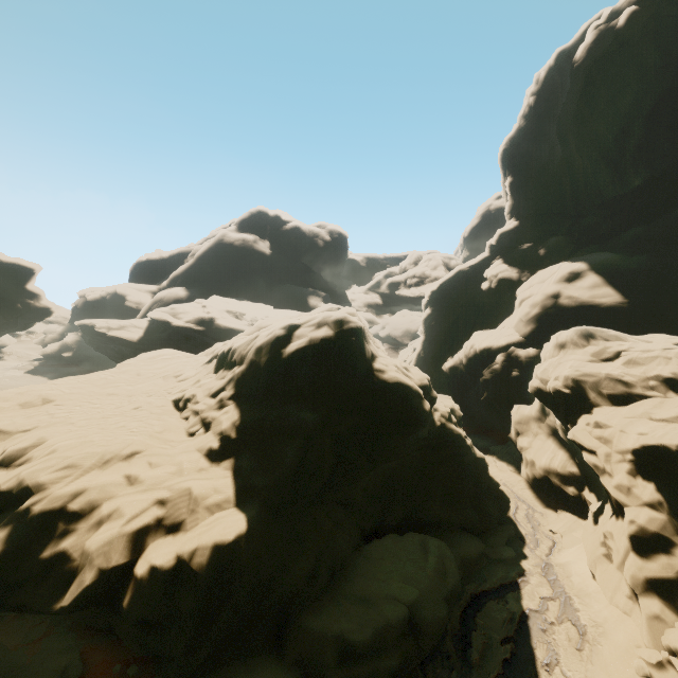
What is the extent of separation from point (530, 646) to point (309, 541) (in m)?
8.42

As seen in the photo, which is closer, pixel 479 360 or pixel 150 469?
pixel 150 469

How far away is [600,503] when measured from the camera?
17.6m

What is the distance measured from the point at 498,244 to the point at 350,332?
37124mm

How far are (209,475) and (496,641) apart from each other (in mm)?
11411

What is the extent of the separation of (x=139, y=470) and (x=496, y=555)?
1613cm

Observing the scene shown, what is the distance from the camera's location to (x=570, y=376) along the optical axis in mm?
18328

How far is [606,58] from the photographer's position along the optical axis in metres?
30.6

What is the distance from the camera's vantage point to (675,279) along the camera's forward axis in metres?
25.5

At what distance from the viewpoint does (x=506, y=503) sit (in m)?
19.8

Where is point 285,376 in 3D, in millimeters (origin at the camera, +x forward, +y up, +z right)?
(12227, -1356, -1930)

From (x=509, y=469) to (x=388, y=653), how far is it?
831 inches

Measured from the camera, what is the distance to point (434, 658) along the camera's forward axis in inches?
431

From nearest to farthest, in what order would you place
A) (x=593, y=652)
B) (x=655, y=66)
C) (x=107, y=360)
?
(x=593, y=652)
(x=655, y=66)
(x=107, y=360)

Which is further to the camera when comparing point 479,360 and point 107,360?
point 107,360

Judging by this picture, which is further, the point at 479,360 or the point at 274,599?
the point at 479,360

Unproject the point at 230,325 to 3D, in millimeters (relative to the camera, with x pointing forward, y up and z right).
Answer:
(49812, 1946, -15956)

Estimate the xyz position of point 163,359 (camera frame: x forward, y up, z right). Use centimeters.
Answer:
(2295, -140, -1187)

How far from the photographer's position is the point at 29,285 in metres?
34.8

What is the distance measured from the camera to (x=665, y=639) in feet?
34.2

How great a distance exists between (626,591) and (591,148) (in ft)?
130

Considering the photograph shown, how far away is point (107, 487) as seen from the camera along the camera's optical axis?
380 inches

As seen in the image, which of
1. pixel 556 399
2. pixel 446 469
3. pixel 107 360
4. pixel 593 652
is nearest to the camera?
pixel 593 652
